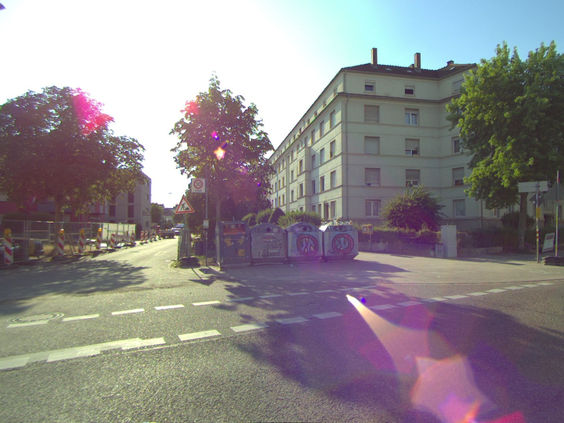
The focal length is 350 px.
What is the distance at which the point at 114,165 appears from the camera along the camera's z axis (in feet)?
74.2

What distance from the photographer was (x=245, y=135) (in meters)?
15.2

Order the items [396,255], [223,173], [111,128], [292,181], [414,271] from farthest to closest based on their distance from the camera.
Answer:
1. [292,181]
2. [111,128]
3. [223,173]
4. [396,255]
5. [414,271]

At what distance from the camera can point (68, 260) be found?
16664mm

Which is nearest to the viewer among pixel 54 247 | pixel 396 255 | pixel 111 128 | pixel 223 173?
pixel 396 255

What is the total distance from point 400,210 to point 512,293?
15.3 meters

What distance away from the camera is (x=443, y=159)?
115 feet

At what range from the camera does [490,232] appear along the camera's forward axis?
19160mm

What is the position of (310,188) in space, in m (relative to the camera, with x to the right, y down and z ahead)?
(3.60, -2.84, 43.48)

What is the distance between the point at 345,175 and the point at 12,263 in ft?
85.6

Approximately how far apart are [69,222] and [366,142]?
36409 mm

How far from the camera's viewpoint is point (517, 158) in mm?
17234

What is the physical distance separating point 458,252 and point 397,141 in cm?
1970

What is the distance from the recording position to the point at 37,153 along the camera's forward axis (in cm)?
2078

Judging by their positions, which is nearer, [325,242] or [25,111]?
[325,242]

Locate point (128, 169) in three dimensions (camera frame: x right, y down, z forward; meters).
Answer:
(-10.14, -2.64, 23.00)

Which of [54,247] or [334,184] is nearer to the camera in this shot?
[54,247]

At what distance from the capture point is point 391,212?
22.2 meters

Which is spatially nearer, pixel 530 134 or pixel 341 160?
pixel 530 134

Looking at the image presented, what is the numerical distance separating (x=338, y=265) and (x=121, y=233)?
30.6m

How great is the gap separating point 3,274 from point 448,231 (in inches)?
692

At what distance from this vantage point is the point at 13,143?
19.9 m

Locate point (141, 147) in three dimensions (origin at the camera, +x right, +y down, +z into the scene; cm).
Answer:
(-1010, -439, 2516)
